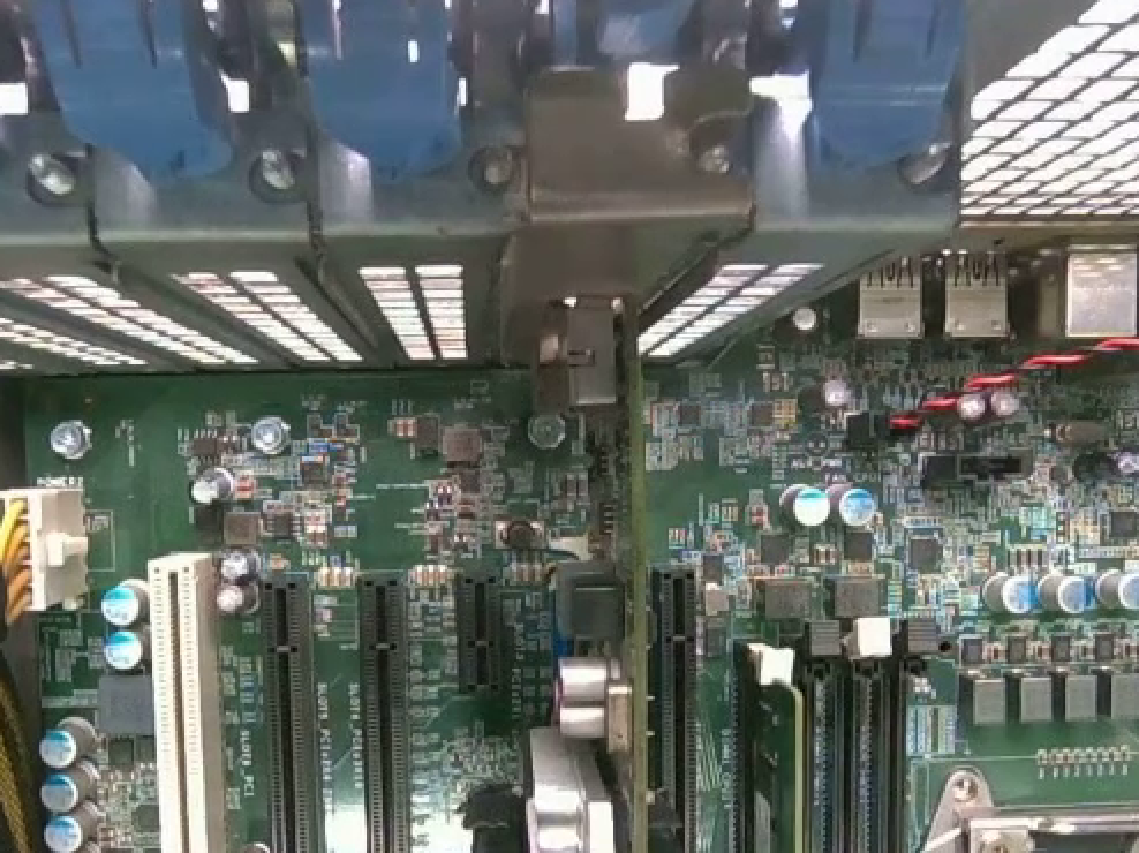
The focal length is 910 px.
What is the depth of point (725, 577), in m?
0.199
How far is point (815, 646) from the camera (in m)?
0.181
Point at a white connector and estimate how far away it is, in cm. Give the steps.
Location: (56, 510)
Opposite edges: (32, 489), (32, 609)
Apparent size = 609 - 489 = 120 px
Actual size ≈ 2.3 cm
Depth = focal length × actual size / apparent size = 910 × 2.3 / 120 = 17.4 cm
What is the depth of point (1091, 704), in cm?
19.7
